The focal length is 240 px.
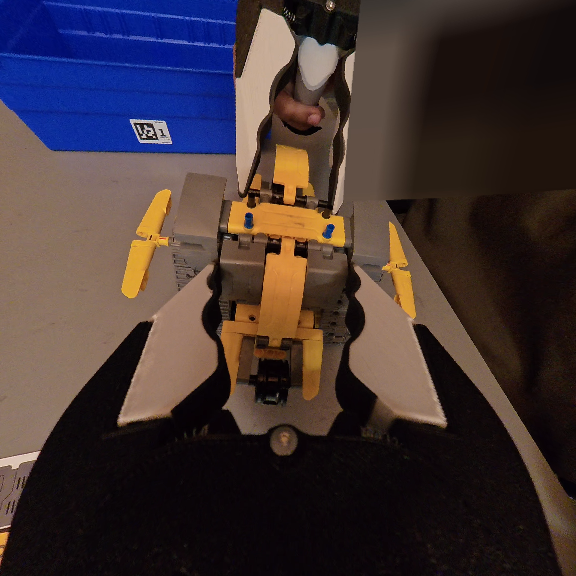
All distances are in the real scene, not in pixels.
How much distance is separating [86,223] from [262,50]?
10.10 inches

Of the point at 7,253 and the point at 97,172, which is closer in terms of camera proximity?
the point at 7,253

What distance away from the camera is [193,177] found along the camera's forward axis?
0.146 metres

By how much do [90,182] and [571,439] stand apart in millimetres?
562

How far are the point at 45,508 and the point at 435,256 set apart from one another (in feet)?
1.182

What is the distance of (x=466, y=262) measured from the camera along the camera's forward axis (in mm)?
281

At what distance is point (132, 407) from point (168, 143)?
0.363 m

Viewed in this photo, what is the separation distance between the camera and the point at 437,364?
7.4 cm

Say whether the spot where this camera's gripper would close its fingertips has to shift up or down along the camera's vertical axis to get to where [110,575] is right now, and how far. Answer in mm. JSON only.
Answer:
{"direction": "down", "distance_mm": 58}

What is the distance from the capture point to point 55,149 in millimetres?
310

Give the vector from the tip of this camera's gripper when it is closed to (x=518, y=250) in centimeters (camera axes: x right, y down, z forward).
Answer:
(22.8, -2.3, 8.7)

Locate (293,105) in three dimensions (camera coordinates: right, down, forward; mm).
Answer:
(5, -153, 203)

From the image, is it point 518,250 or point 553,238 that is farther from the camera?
point 518,250

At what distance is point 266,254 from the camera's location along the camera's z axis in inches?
5.41

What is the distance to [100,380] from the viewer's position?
6.9 centimetres

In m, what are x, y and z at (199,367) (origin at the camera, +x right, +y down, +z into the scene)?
(-0.027, 0.024, 0.072)

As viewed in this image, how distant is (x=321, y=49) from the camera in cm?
16.2

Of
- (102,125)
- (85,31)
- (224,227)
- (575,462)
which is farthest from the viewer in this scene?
(85,31)

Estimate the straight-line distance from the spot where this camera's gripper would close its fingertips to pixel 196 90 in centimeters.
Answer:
25.4

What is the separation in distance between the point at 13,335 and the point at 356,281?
0.294 meters

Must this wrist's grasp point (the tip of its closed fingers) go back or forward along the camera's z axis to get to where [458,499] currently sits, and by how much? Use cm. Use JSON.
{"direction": "back", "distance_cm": 10.9}

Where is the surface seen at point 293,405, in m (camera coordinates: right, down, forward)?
(0.005, 0.104, 0.215)

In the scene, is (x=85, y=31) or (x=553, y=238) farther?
(x=85, y=31)

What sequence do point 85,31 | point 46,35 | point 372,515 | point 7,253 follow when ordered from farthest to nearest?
point 85,31, point 46,35, point 7,253, point 372,515

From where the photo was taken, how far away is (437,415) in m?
0.061

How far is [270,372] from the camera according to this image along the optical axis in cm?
15.0

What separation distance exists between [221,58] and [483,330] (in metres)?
0.547
